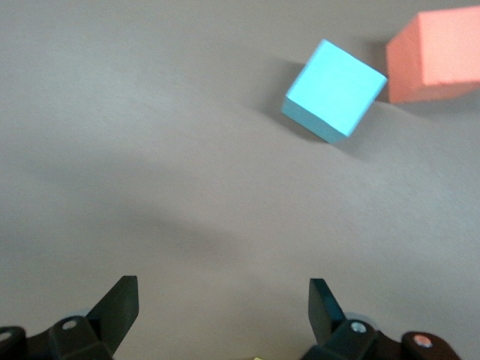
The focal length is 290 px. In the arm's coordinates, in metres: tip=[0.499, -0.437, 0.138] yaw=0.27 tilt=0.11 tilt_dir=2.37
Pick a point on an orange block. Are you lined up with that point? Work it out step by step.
Orange block: pixel (439, 57)
Where the gripper would land: (240, 243)
Offset right in the picture ≈ 0.170 m
Offset up in the picture ≈ 0.163 m
Picture right, in the arm's axes = (cos(yaw), sin(yaw)) = (cos(0.27), sin(0.27)) = (0.964, 0.267)
Picture up, in the arm's axes = (-sin(yaw), cos(yaw)) = (-0.267, 0.964)
Move = offset right * picture right + offset up * picture up = 0.170 * (0.964, 0.267) + 0.163 * (-0.267, 0.964) = (0.120, 0.203) m
Goal = tip + move = (0.499, -0.437) + (0.120, 0.203) = (0.619, -0.234) m
Distance to move = sqrt(0.120^2 + 0.203^2) = 0.236 m
Lined up (within 0.02 m)? 0.236 >= 0.02, so no
